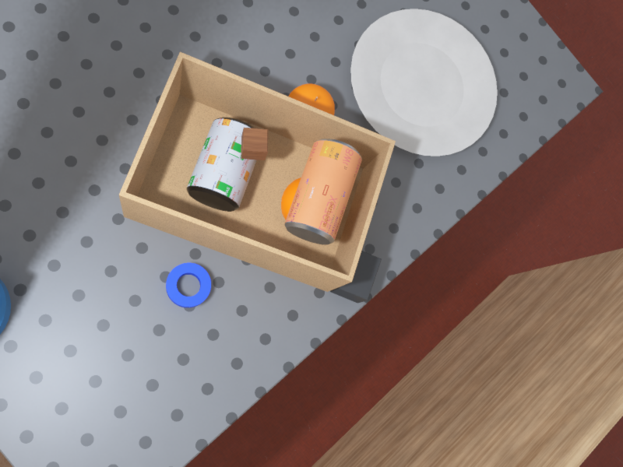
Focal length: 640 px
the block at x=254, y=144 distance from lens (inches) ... 32
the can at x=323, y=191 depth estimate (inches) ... 31
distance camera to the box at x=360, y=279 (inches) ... 35
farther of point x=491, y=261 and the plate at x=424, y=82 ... point x=491, y=261
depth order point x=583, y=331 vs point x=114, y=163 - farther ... point x=583, y=331
